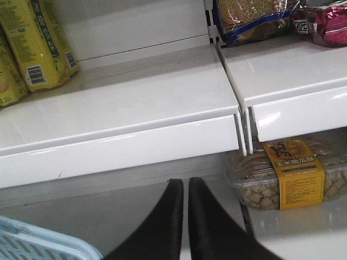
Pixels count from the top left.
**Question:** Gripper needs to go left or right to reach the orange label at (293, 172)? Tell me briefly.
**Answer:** Right!

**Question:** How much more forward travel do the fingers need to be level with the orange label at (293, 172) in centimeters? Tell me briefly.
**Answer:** Around 30.9 cm forward.

